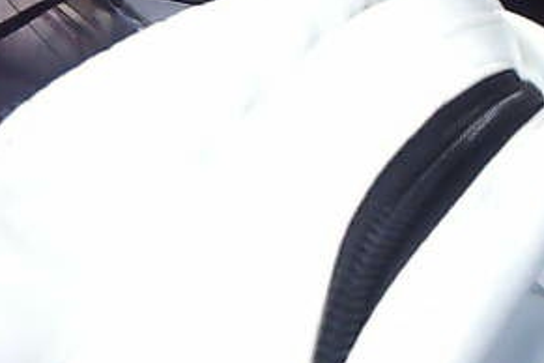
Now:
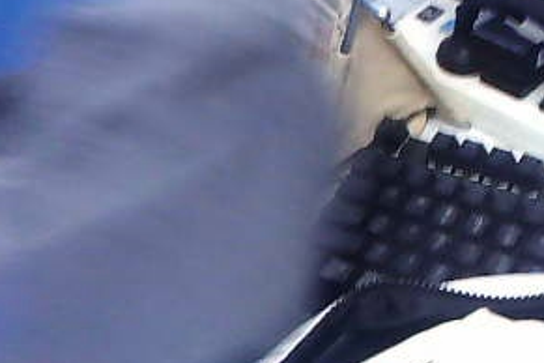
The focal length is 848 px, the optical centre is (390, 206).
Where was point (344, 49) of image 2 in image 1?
hidden
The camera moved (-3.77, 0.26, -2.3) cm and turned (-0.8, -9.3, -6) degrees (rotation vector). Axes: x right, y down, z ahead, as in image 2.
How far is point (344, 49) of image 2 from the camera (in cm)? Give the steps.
Same point in image 1: hidden, so can't triangulate
Depth ~ 49.3 cm
